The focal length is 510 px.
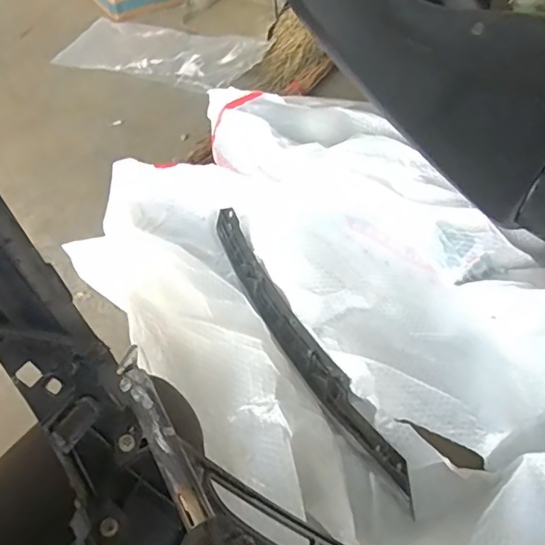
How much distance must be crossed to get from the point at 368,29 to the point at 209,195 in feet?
1.552

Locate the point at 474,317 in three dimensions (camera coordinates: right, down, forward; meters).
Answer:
(0.342, 0.076, 0.868)

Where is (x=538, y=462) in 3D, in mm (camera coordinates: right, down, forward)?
(375, 268, 723)

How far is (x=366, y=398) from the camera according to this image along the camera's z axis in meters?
0.783

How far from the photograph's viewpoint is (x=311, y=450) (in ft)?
2.372

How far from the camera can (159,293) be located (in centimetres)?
83.8

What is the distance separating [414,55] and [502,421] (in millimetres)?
535

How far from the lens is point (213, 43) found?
1.426 m

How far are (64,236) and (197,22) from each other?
38.59 inches

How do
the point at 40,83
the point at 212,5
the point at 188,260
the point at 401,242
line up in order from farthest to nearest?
the point at 212,5 → the point at 40,83 → the point at 401,242 → the point at 188,260

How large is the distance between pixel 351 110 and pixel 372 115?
51 millimetres

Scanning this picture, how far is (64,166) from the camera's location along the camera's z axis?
3.634ft

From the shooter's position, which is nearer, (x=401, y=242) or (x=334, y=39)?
(x=334, y=39)

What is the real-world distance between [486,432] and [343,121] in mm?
729

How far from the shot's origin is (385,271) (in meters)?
0.959

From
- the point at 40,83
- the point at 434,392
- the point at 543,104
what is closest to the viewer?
the point at 543,104

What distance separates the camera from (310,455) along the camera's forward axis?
716mm

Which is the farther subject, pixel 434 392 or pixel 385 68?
pixel 434 392

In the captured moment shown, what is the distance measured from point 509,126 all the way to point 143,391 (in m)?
0.541

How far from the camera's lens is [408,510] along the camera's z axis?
71.2cm

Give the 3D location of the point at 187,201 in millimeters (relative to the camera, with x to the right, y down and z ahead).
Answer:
(-168, -140, 1006)

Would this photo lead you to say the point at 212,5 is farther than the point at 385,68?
Yes

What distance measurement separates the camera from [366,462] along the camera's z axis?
2.469 ft
